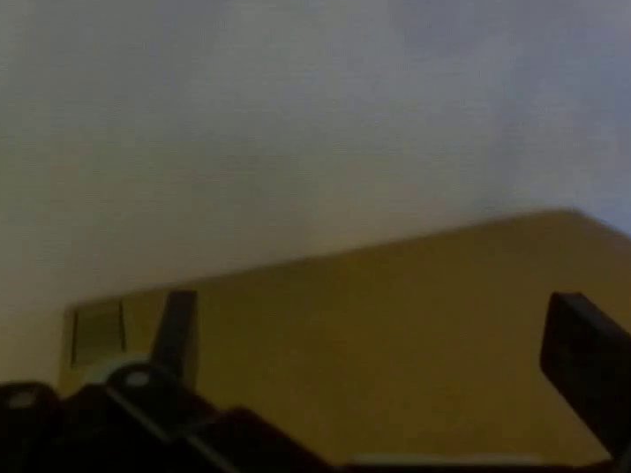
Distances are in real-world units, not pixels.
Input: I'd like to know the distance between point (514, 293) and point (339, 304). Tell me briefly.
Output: From point (514, 293) to point (339, 304) it is 12.5 cm.
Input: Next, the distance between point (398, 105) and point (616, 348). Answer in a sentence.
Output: Point (616, 348) lies at a distance from point (398, 105) of about 40.4 cm.
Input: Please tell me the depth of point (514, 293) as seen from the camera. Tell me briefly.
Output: The z-distance from the camera to point (514, 293) is 48.0 cm.
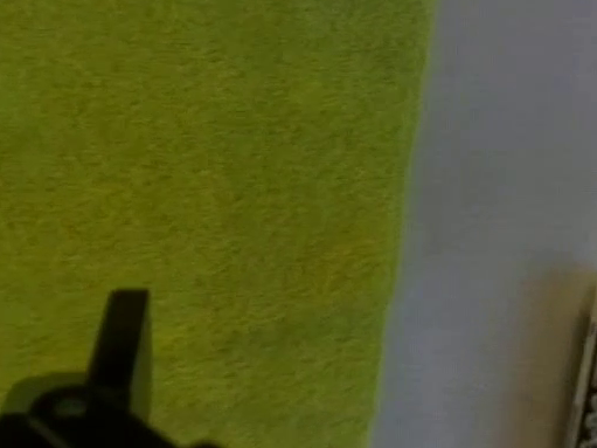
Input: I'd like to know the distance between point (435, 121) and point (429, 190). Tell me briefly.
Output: From point (435, 121) to point (429, 190) it is 2.6 cm.
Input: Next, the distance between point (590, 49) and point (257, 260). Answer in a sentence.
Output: Point (257, 260) lies at a distance from point (590, 49) of about 14.8 cm.
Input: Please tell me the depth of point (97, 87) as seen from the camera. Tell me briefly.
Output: The z-distance from the camera to point (97, 87) is 28.6 cm.
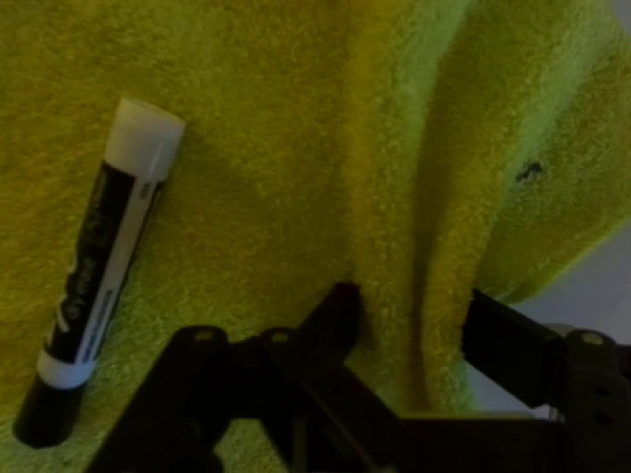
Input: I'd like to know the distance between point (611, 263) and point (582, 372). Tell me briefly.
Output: From point (611, 263) to point (582, 372) it is 7.0 cm.
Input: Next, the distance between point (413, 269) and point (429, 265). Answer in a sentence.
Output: Point (429, 265) lies at a distance from point (413, 269) of about 0.5 cm.
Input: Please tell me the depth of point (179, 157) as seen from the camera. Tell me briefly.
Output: The z-distance from the camera to point (179, 157) is 14.6 cm.
